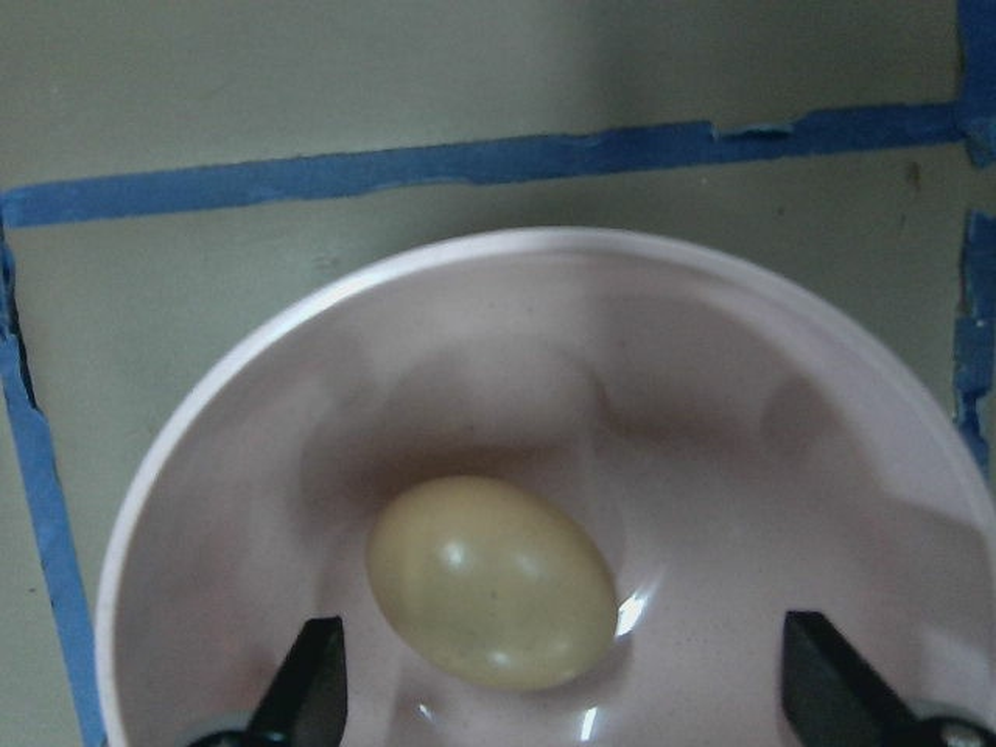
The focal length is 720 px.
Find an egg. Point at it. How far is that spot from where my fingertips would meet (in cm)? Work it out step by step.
Where the fingertips would meet: pixel (558, 635), depth ≈ 16.0 cm
Egg: pixel (486, 576), depth ≈ 15.0 cm
Forward = object depth - fingertip depth = 15.0 - 16.0 = -1.0 cm
Right of the fingertips ≈ -1.6 cm
Down from the fingertips ≈ -1.6 cm
Total distance = √(forward² + right² + down²) = √((-1.0)² + (-1.6)² + (-1.6)²) = 2.5 cm
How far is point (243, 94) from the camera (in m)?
0.165
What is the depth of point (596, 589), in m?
0.155
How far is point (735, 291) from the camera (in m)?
0.113
